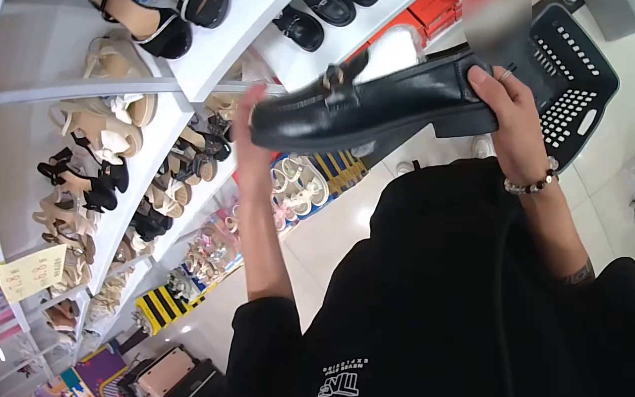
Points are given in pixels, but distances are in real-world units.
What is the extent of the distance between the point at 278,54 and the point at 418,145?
843 millimetres

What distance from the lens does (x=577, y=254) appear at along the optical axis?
0.864ft

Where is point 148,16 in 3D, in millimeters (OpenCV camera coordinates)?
(-291, -290, 394)

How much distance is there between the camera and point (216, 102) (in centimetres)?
88.8

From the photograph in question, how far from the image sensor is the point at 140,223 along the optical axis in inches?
43.58

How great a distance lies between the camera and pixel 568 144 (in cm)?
72.0

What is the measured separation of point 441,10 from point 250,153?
3.057 ft

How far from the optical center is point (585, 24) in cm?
86.3

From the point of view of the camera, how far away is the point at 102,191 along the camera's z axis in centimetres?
62.5

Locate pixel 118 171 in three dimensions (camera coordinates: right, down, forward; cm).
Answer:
(-45.4, -5.2, 60.1)

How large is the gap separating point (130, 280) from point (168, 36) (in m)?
1.447

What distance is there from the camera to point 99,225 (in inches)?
30.43

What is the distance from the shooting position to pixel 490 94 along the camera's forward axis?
8.63 inches

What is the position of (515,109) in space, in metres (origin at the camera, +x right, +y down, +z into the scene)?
(0.170, -0.075, 0.221)

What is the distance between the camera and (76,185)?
0.654 m

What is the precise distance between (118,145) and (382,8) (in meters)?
0.700
